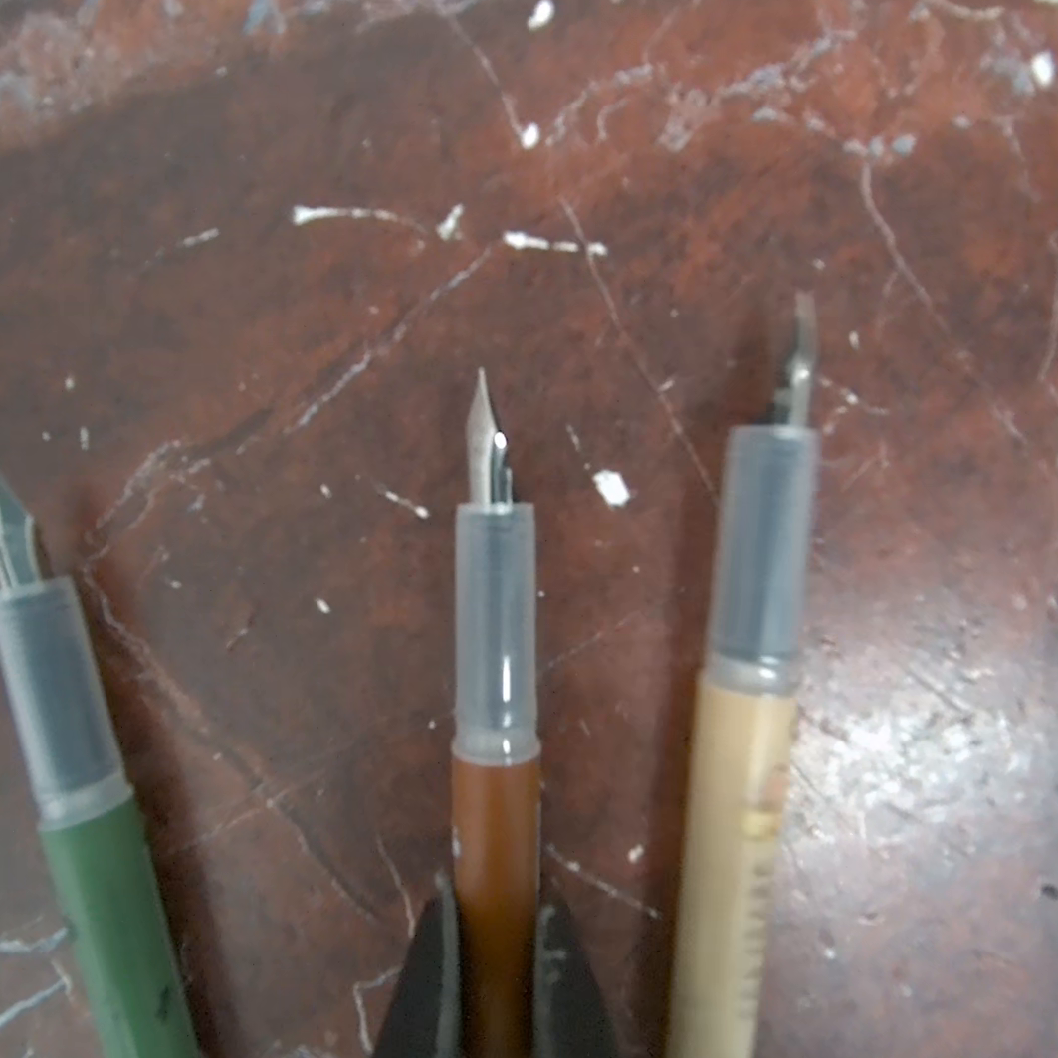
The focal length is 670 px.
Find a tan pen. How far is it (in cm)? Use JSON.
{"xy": [745, 693], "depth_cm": 8.8}
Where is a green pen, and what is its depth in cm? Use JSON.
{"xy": [89, 825], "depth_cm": 9.1}
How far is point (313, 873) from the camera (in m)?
0.100
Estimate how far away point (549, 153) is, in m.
0.090
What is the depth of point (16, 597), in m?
0.091
